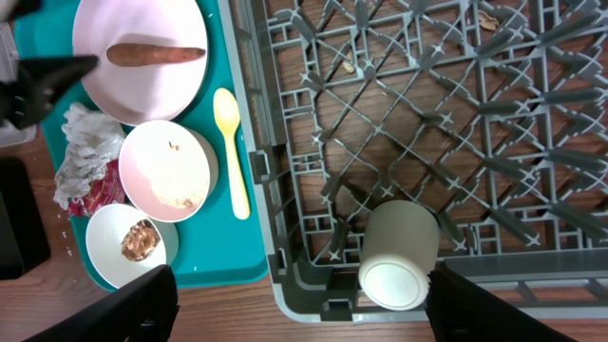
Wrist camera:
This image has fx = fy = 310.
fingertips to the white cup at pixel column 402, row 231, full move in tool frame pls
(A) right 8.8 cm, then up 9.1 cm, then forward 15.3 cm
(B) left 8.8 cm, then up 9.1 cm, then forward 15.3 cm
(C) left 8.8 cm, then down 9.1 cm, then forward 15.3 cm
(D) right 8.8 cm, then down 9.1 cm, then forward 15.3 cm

(D) right 8.8 cm, then down 9.1 cm, then forward 15.3 cm

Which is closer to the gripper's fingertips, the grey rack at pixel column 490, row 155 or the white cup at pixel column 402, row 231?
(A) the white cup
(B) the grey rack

(A) the white cup

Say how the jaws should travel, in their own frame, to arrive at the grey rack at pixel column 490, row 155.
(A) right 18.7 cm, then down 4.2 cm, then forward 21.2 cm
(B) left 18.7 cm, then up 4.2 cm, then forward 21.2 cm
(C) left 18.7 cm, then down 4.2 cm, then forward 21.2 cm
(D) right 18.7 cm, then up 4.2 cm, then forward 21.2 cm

(A) right 18.7 cm, then down 4.2 cm, then forward 21.2 cm

